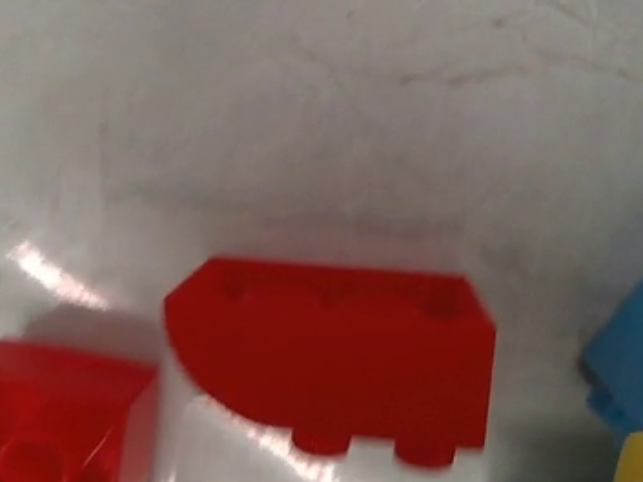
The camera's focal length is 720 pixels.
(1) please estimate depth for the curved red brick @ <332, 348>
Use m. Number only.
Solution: 0.103
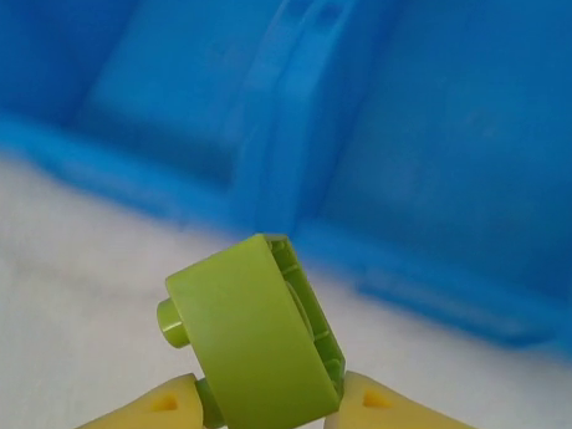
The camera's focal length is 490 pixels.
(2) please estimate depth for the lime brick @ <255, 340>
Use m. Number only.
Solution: 0.083
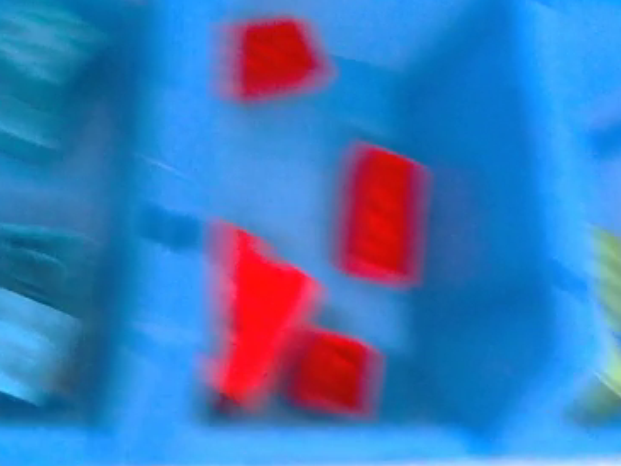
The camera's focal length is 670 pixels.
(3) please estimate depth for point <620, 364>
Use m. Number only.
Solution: 0.351
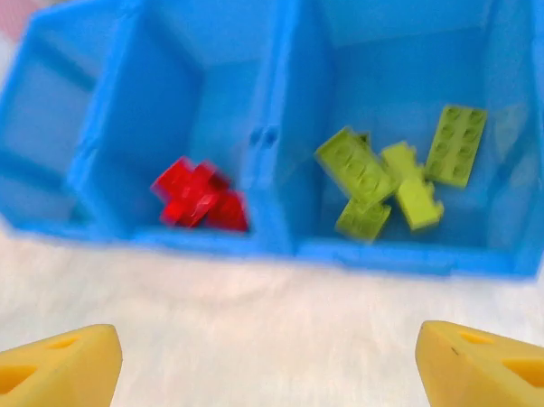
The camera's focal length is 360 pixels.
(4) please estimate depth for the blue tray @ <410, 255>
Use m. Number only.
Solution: 0.223
